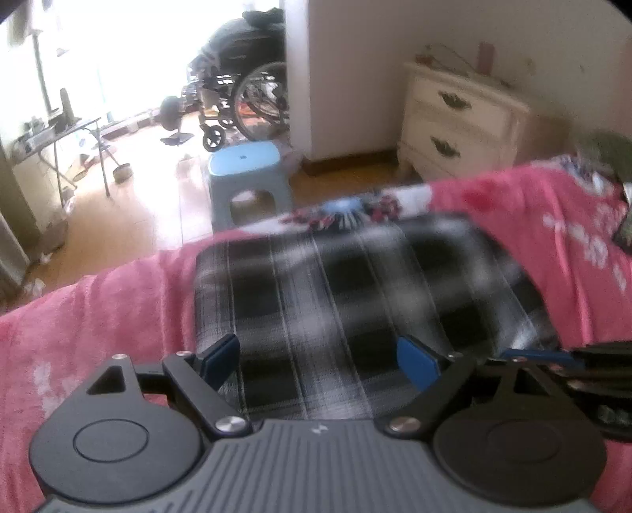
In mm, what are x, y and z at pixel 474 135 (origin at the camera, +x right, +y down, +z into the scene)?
(501, -431, 784)

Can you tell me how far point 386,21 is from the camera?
83.7 centimetres

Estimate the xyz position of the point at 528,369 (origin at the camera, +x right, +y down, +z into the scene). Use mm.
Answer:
(68, 33, 74)

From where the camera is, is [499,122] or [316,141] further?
[316,141]

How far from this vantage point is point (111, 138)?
1960mm

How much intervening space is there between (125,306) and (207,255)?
9.1cm

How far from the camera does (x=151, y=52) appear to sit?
170.0 cm

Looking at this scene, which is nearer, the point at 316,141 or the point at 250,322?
the point at 250,322

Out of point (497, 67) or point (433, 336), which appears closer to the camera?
point (433, 336)

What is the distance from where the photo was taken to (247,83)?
126.2 centimetres

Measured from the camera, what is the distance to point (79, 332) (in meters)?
0.189

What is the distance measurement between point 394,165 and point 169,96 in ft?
4.373

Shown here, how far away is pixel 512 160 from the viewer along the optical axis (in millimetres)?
690

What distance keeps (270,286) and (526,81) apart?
1272mm

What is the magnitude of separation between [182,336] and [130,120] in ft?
9.135

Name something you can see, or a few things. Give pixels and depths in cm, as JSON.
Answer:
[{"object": "blue stool", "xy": [247, 173], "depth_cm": 83.9}, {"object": "plaid garment", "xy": [355, 292], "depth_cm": 19.0}, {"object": "pink blanket", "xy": [98, 316], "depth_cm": 20.2}]

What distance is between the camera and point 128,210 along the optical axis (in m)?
1.214

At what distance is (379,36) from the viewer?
883 mm
